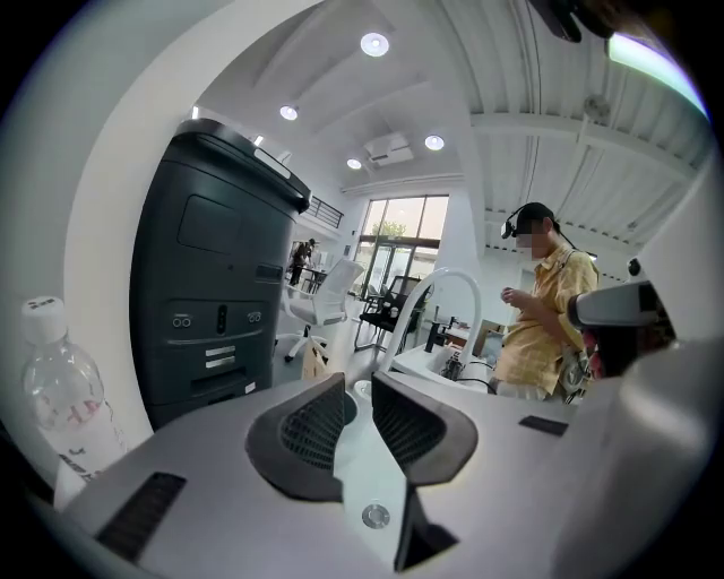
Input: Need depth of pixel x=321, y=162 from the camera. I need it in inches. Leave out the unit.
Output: 199.3
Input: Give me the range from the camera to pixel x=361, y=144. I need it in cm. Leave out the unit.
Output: 440.9
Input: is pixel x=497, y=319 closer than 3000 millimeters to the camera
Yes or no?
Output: No.
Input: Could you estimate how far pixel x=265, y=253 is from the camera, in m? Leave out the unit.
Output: 0.495
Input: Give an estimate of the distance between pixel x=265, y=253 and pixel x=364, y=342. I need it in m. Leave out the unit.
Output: 1.903
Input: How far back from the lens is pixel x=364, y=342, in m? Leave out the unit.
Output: 2.180
